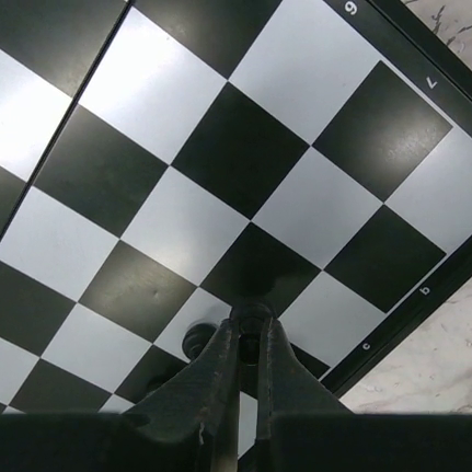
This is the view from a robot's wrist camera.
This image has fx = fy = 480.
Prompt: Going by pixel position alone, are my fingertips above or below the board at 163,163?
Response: below

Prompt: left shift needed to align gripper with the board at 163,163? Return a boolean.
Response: true

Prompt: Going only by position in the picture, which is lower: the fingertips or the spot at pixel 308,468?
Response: the spot at pixel 308,468

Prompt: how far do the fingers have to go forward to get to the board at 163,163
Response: 39 mm

